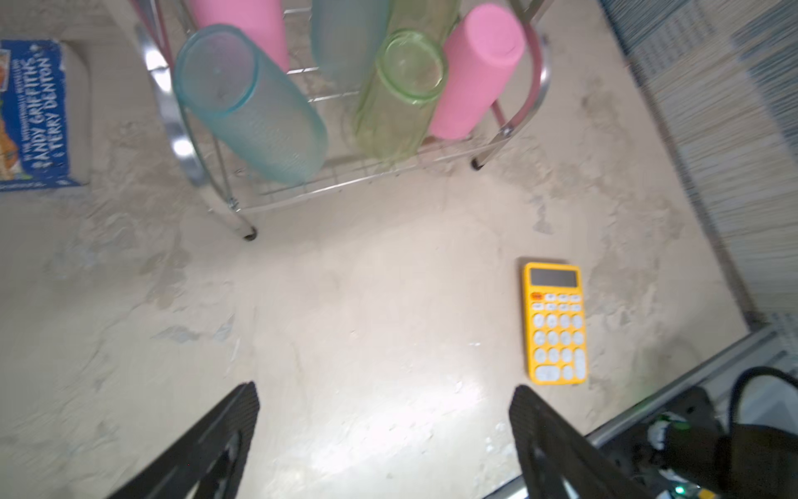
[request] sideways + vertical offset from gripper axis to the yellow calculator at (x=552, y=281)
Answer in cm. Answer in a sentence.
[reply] The sideways and vertical offset from the gripper's axis to the yellow calculator at (x=552, y=281) is 22.7 centimetres right and 12.0 centimetres down.
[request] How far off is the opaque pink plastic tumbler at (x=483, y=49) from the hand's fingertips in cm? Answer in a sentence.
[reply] The gap between the jaw tips and the opaque pink plastic tumbler at (x=483, y=49) is about 26.2 centimetres.
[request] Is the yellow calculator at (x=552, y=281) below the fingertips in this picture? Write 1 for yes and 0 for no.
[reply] 0.
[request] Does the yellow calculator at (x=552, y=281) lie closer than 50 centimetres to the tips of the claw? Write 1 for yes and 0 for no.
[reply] 1
